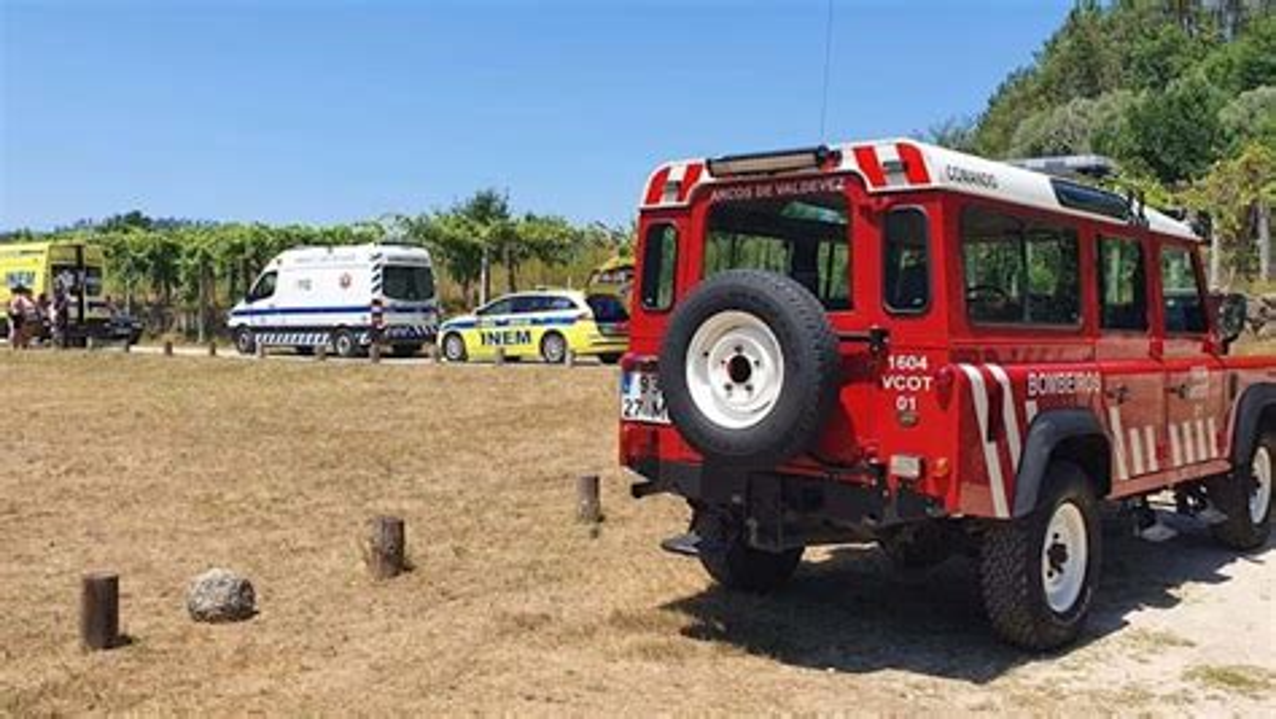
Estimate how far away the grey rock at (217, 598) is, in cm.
722.3
